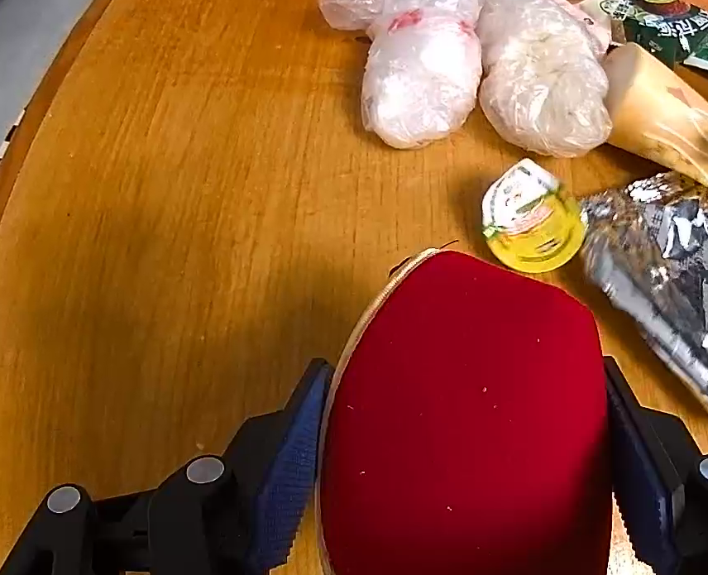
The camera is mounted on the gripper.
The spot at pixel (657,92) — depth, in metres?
0.181 m
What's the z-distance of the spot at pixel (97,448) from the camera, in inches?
6.1 in
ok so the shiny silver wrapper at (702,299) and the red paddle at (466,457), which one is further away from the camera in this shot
the shiny silver wrapper
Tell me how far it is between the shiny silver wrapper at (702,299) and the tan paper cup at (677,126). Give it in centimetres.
7.9 cm
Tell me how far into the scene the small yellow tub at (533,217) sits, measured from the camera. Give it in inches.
7.3 in
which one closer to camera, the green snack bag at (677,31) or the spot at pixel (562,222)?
the spot at pixel (562,222)
